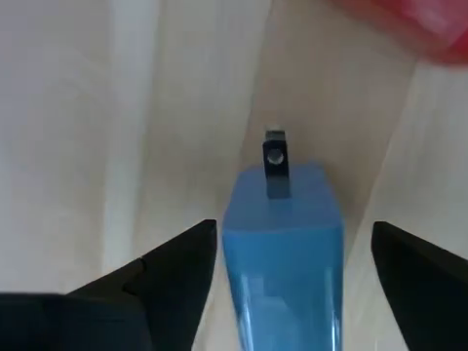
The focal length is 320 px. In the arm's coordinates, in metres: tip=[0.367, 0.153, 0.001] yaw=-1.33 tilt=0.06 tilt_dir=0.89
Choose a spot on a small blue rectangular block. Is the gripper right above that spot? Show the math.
Small blue rectangular block: at (282, 243)
Spot straight below the gripper: (293, 233)
Offset right in the picture ≈ -0.004 m
Offset up in the picture ≈ 0.016 m (measured in the arm's xy plane; from this camera angle, the point appears below the landing spot)
Picture right, in the arm's axes = (cos(yaw), sin(yaw)) = (cos(-1.33), sin(-1.33)) = (0.238, -0.971)
Picture up, in the arm's axes = (-sin(yaw), cos(yaw)) = (0.971, 0.238)
Move = offset right * picture right + offset up * picture up = -0.004 * (0.238, -0.971) + 0.016 * (0.971, 0.238) = (0.015, 0.008) m
Target = tip + move = (0.367, 0.153) + (0.015, 0.008) = (0.382, 0.161) m
Distance to move = sqrt(0.015^2 + 0.008^2) = 0.017 m
Lined up (within 0.02 m)? 0.017 < 0.02, so yes
